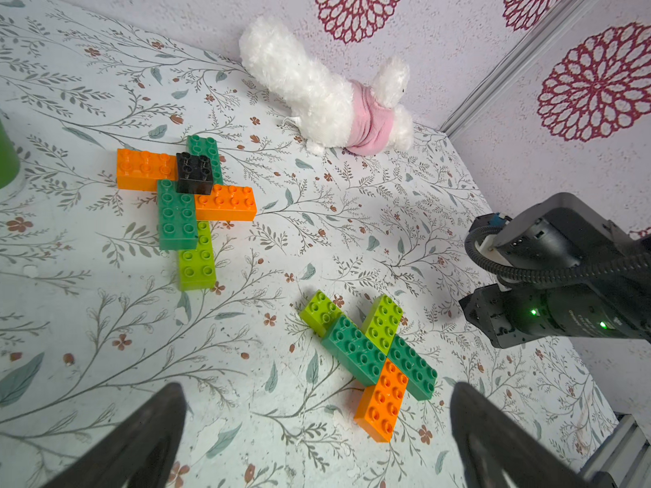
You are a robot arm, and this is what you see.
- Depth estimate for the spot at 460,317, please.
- ~0.443 m.
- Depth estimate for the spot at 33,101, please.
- ~0.280 m.
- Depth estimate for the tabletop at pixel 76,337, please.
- ~0.211 m.
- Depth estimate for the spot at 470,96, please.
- ~0.748 m.
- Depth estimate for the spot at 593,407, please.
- ~0.503 m.
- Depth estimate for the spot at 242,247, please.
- ~0.316 m.
